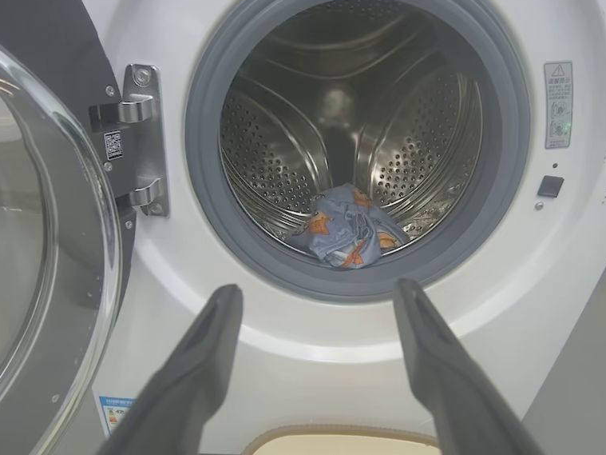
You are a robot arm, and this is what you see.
the point at (564, 201) depth value - 15.4 inches
range the point at (423, 329) to the point at (102, 204) - 7.7 inches
the point at (348, 162) depth value - 28.9 inches
measured depth of the point at (423, 329) - 3.1 inches
